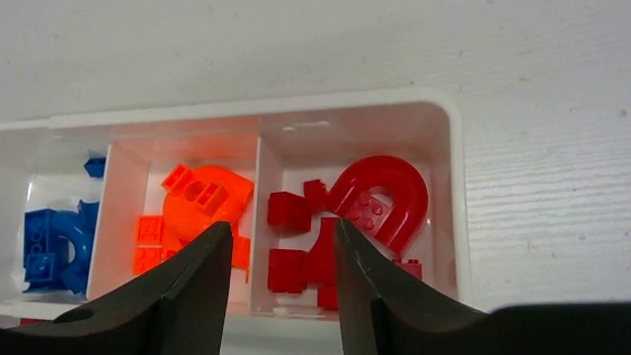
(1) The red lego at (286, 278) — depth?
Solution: 21.8 cm
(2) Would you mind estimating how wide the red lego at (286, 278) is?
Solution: 1.7 cm
